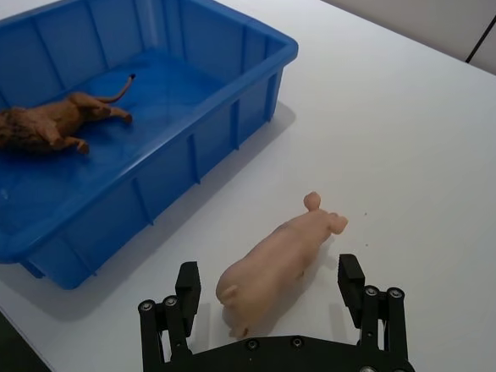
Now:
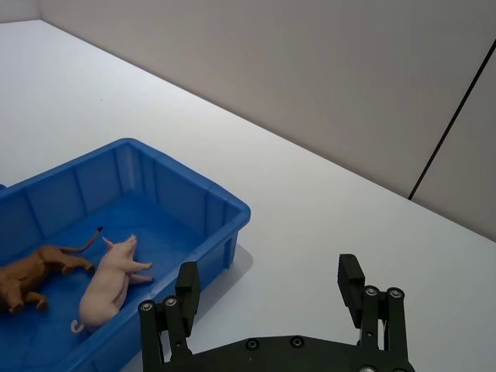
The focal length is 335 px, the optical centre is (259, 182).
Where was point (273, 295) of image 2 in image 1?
[320, 148]
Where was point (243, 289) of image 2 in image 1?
[286, 141]
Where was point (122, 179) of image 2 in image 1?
[143, 29]
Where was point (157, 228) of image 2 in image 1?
[187, 83]
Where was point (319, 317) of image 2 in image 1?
[371, 169]
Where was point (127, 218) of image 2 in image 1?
[153, 73]
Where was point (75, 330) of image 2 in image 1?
hidden
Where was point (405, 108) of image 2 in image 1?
out of view
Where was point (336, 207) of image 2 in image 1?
[384, 67]
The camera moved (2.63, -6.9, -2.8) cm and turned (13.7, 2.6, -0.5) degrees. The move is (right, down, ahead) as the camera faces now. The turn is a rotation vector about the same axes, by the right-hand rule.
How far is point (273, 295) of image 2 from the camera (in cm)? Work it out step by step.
In image 1: (320, 148)
Lens distortion: small
Without the rotation = (320, 148) rotated by (-13.7, -2.6, 0.5) degrees = (305, 229)
Parallax in y = 229 − 295 = -66 px
Pixels from centre = 229 − 182 = 47 px
Depth = (focal length × move down − pixels from centre × move ahead) ÷ parallax = (335 × (-6.9) − 47 × (-2.8)) ÷ (-66) = (-2311.5 − (-131.6)) ÷ (-66) = -2179.9 ÷ (-66) = 33.0 cm
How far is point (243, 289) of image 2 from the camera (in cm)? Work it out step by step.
In image 1: (286, 141)
Lens distortion: small
Without the rotation = (286, 141) rotated by (-13.7, -2.6, 0.5) degrees = (271, 222)
Parallax in y = 222 − 289 = -67 px
Pixels from centre = 222 − 182 = 40 px
Depth = (focal length × move down − pixels from centre × move ahead) ÷ parallax = (335 × (-6.9) − 40 × (-2.8)) ÷ (-67) = (-2311.5 − (-112)) ÷ (-67) = -2199.5 ÷ (-67) = 32.8 cm
